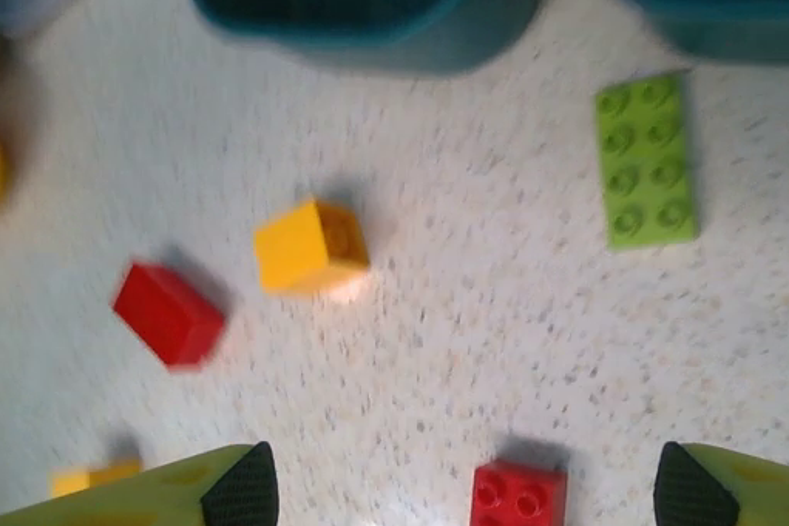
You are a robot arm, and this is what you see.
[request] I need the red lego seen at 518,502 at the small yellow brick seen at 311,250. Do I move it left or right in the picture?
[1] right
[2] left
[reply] [2] left
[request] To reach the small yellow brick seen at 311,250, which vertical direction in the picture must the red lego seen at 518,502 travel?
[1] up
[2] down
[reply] [1] up
